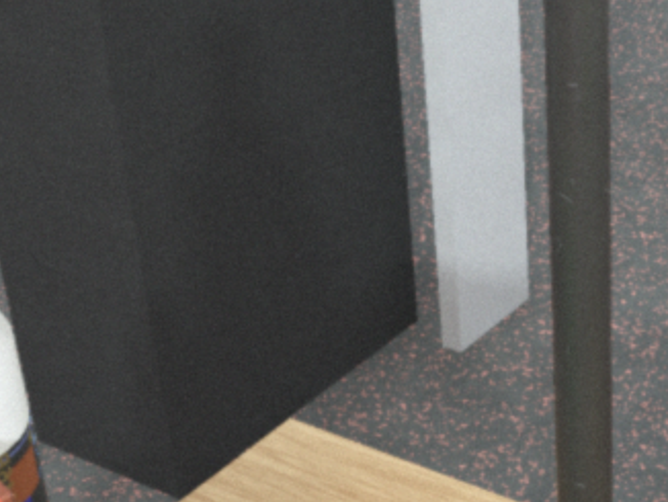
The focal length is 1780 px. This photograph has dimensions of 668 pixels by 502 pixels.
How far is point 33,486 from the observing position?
708mm

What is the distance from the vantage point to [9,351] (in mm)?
683

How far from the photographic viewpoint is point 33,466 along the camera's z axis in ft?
2.32

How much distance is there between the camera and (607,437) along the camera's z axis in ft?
2.18

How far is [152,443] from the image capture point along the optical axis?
7.008 ft

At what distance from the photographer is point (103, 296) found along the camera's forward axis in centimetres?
206.9

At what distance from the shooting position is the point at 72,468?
2239 mm
